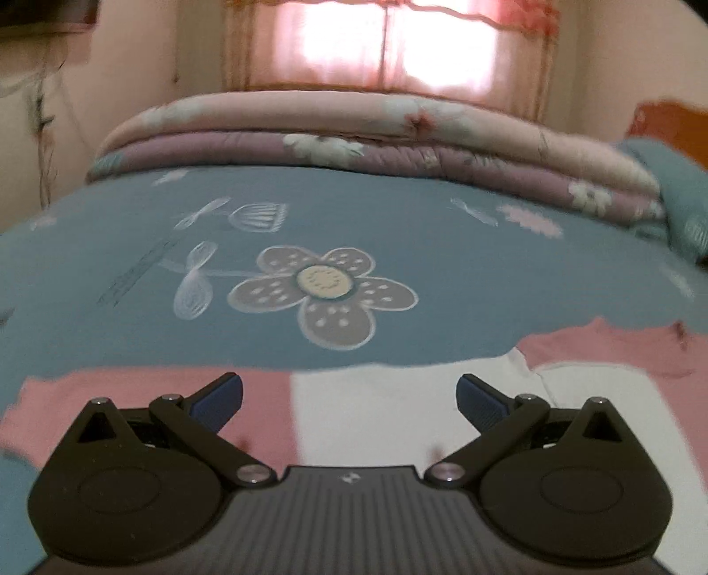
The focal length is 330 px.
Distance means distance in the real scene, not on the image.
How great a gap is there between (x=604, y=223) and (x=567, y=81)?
72.06 inches

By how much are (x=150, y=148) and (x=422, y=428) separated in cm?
90.4

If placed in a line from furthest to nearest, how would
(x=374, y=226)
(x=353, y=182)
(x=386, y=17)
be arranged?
(x=386, y=17) > (x=353, y=182) > (x=374, y=226)

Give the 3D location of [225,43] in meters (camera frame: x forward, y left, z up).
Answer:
(1.610, 0.850, 1.726)

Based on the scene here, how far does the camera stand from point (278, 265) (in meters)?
0.345

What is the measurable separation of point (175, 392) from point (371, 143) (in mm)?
694

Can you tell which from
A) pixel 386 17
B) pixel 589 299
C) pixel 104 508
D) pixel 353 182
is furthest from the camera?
pixel 386 17

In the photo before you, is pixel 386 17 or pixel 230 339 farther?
pixel 386 17

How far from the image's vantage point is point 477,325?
288 millimetres

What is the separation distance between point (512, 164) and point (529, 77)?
1.686 m

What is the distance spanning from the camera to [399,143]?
2.333 feet

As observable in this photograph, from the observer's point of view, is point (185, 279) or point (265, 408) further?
point (185, 279)

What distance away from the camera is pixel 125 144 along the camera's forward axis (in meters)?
0.715

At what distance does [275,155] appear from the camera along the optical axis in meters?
0.709

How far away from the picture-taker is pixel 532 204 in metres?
0.695

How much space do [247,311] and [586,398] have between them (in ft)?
0.971

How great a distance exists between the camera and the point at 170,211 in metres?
0.462

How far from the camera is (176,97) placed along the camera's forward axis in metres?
1.668

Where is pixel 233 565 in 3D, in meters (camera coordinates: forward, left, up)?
(0.035, 0.018, -0.040)

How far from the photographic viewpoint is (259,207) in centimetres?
48.1

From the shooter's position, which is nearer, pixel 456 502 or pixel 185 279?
pixel 456 502

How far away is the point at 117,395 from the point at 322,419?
0.145m

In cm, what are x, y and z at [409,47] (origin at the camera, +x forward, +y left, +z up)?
(161.3, -36.8, 158.8)
